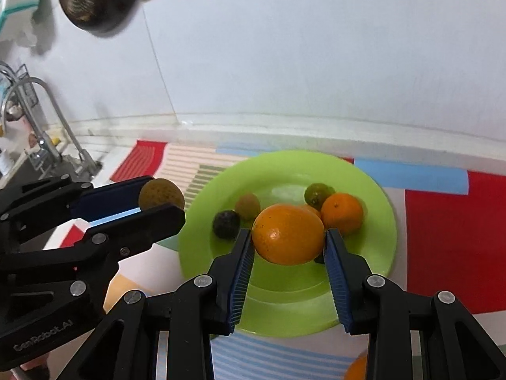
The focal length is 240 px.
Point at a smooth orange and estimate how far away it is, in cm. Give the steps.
Position in the image: (343, 212)
Edges: (323, 204), (362, 222)
Size in the image = √((362 − 323)² + (222 − 204)²) = 43 px
Actual size ≈ 4.1 cm
Distance = focal length × actual size ÷ size in the image = 240 × 4.1 ÷ 43 = 22.9 cm
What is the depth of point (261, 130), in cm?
31.6
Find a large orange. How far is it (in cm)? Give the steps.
Position in the image: (288, 236)
Edges: (252, 234), (323, 234)
Size in the image = 323 − 252 = 71 px
Actual size ≈ 3.3 cm
Distance = focal length × actual size ÷ size in the image = 240 × 3.3 ÷ 71 = 11.2 cm
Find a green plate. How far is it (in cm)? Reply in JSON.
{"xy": [288, 300], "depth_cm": 18.6}
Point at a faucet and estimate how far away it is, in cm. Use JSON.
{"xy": [89, 164], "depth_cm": 36.8}
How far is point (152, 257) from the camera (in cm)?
23.2
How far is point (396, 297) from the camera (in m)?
0.064
